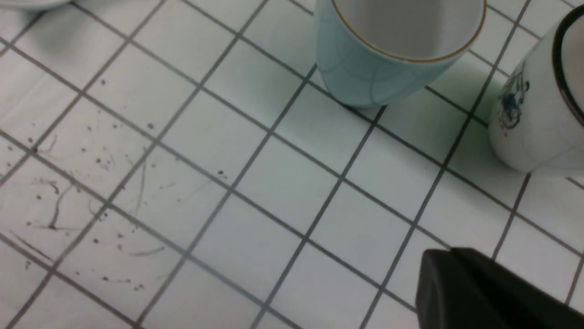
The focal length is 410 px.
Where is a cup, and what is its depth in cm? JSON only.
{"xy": [388, 55], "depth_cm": 17.3}
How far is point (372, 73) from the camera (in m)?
0.189
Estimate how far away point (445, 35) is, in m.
0.197
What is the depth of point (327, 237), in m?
0.225
